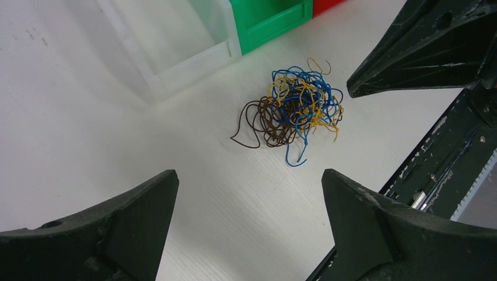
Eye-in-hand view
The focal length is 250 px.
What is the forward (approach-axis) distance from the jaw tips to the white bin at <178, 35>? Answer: 0.245 m
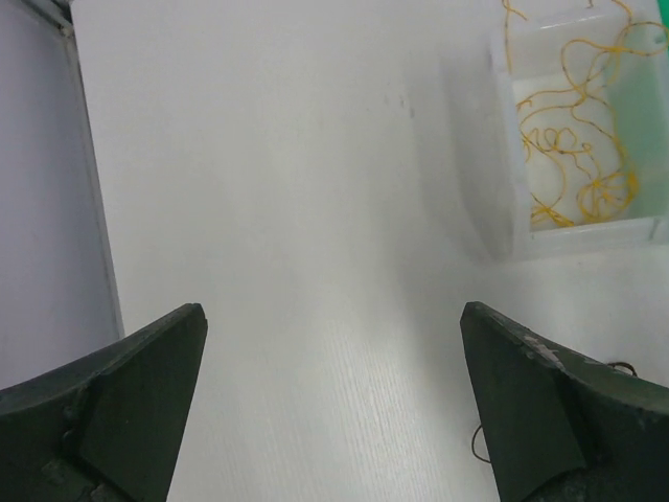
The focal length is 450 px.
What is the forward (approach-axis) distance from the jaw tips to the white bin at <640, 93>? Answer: 0.231 m
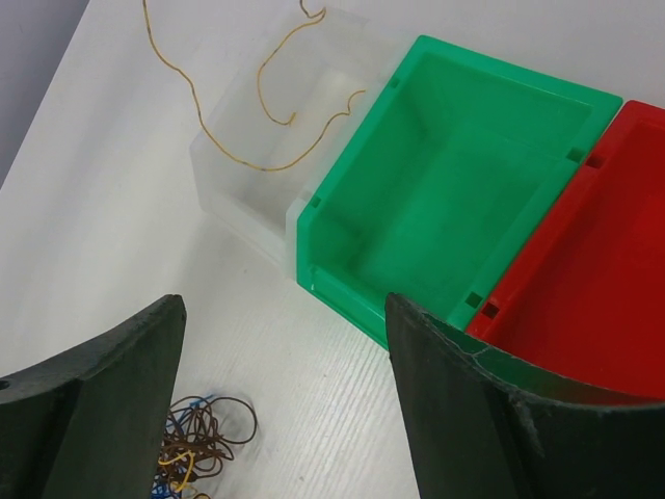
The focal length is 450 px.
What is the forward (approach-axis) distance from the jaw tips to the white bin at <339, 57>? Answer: 0.284 m
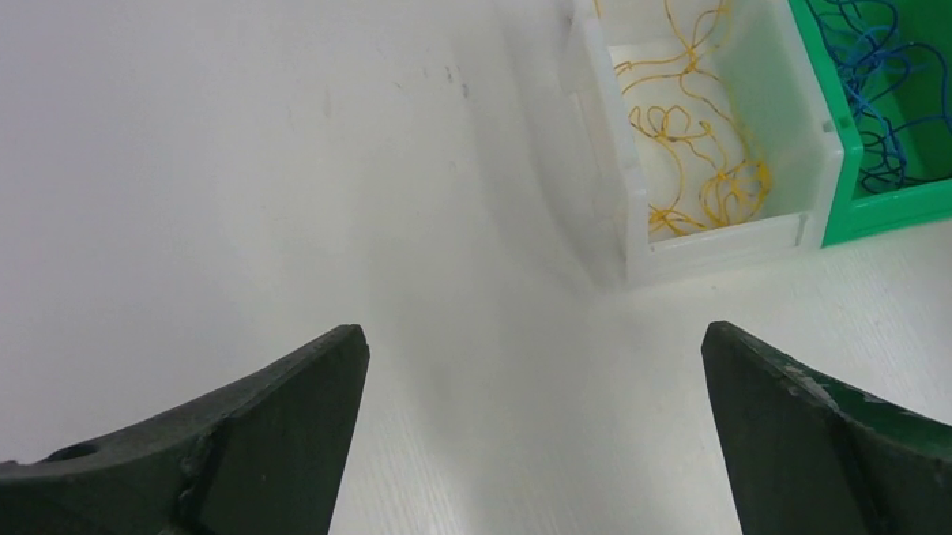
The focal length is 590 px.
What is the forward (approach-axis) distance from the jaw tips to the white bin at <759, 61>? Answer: 0.232 m
